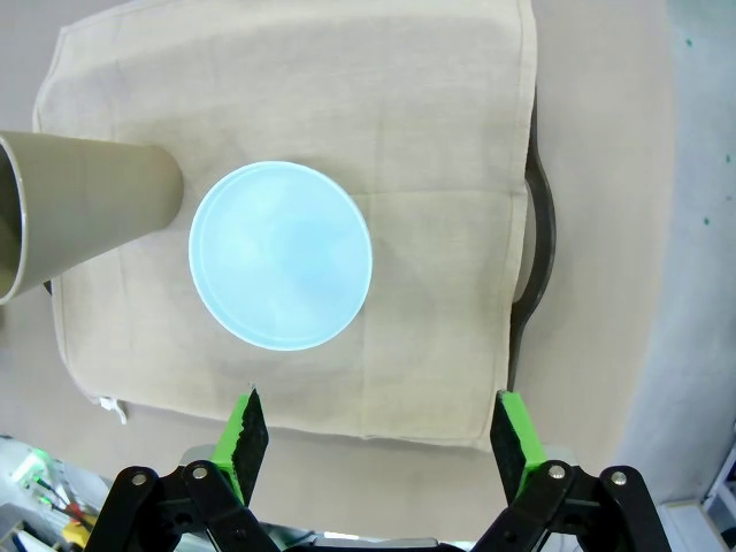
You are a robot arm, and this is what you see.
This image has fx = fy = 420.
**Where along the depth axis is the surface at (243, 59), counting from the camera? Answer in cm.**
24.8 cm

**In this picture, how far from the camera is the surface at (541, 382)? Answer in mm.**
304 mm

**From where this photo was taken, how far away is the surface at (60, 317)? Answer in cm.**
31.1 cm

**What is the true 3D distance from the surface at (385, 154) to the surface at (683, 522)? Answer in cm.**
201.6 cm

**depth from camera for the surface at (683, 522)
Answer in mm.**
1226 mm

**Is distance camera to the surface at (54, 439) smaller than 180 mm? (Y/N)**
N

